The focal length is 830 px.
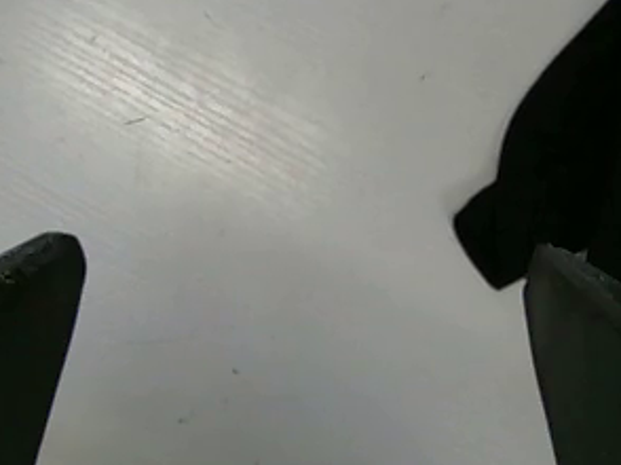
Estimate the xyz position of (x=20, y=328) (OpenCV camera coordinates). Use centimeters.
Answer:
(-4.3, 1.4, 12.6)

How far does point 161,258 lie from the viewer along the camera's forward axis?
43.0 cm

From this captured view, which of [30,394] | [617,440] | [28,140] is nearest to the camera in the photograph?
[617,440]

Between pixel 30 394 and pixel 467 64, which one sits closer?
pixel 30 394

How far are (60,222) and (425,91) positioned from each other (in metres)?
0.20

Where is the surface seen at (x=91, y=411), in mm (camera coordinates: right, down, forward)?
(-110, 89, 430)

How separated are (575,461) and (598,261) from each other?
1.062 feet

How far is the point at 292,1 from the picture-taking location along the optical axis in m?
0.43

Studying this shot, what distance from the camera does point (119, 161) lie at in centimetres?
42.6

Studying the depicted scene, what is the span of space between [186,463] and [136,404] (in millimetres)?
40

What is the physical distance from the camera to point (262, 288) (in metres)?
0.43

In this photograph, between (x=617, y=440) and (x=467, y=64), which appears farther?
(x=467, y=64)

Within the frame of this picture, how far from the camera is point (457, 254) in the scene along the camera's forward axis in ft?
1.46

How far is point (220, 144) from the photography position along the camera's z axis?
430 millimetres

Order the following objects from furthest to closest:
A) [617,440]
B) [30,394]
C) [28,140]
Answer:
[28,140] → [30,394] → [617,440]

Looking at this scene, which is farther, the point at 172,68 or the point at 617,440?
the point at 172,68

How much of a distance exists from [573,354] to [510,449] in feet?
1.15

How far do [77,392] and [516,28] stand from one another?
0.30 metres

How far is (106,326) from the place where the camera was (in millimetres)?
429

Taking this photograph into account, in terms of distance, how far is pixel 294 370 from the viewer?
17.26 inches

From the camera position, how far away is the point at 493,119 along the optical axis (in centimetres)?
44.3

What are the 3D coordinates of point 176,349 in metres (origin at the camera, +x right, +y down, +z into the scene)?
(-0.068, 0.059, 0.432)

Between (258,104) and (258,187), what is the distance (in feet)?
0.14
